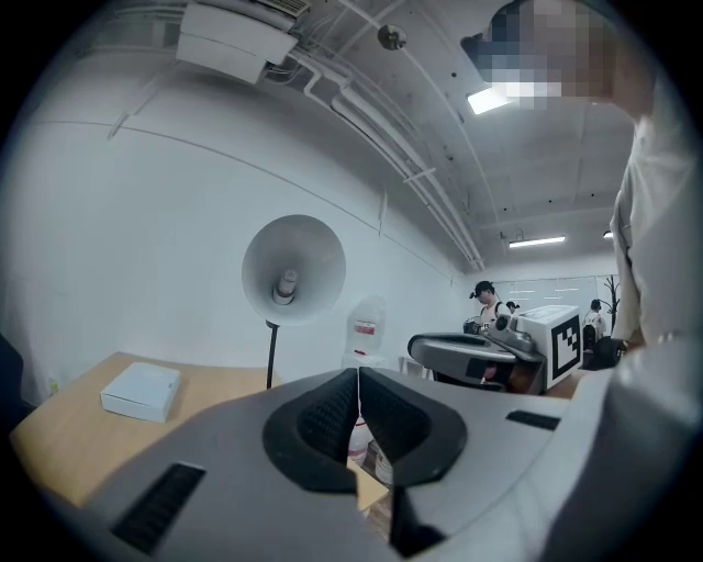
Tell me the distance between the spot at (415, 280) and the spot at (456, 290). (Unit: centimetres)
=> roughly 202.6 cm
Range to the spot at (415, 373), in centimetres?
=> roughly 220.1 cm
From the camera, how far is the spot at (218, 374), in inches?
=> roughly 27.1 in
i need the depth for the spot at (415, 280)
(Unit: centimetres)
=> roughly 228.9 cm
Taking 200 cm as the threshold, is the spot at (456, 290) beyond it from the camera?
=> yes
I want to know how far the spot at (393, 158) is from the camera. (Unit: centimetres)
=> roughly 144.4 cm
